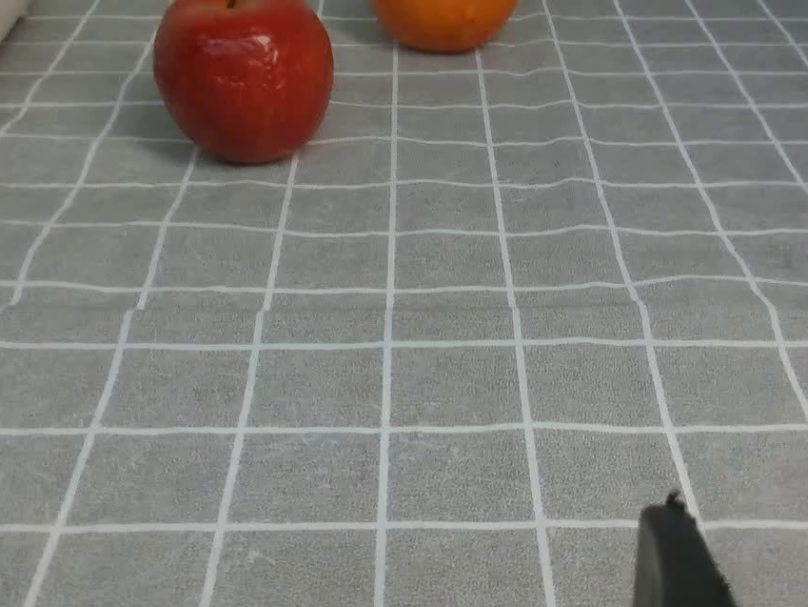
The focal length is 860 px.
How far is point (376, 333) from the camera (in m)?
0.335
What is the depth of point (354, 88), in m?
0.497
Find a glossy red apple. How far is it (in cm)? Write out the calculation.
Position in the image: (243, 77)
Opposite edges: (155, 82), (333, 82)
Apparent size = 333 - 155 = 178 px
Physical size ≈ 8.2 cm
Depth = focal length · physical size / apparent size = 860 · 8.2 / 178 = 39.6 cm
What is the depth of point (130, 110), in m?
0.474
